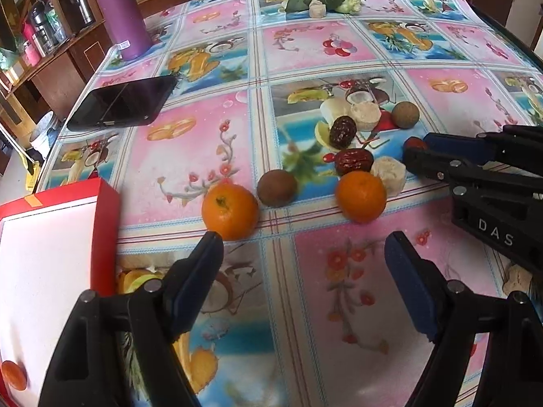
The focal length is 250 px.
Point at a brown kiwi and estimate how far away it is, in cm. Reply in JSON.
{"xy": [277, 188], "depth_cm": 15.1}
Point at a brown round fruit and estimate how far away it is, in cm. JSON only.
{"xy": [405, 114], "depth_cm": 18.4}
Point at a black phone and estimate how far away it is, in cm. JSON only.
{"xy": [124, 103], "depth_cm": 23.3}
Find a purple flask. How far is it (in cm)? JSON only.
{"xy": [118, 3], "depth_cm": 24.9}
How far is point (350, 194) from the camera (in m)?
0.14
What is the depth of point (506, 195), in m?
0.09
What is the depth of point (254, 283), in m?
0.14
